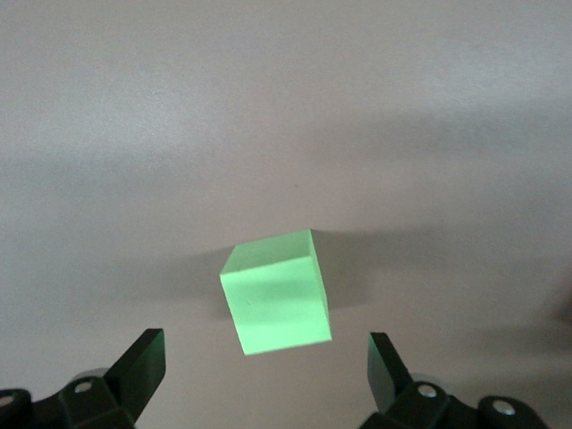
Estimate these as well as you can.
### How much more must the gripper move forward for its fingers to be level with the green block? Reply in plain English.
It's 5.8 centimetres.

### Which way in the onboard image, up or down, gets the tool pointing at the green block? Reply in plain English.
That's a move up.

